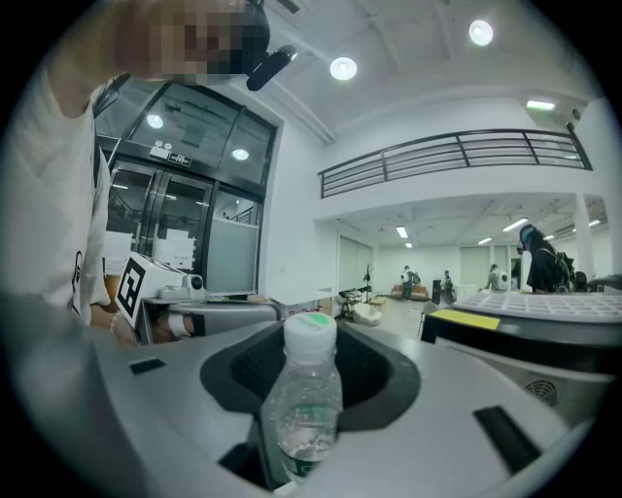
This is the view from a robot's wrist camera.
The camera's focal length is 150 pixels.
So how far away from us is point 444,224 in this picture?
approx. 323 cm
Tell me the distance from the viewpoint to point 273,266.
approx. 254 cm
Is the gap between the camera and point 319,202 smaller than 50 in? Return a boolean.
false
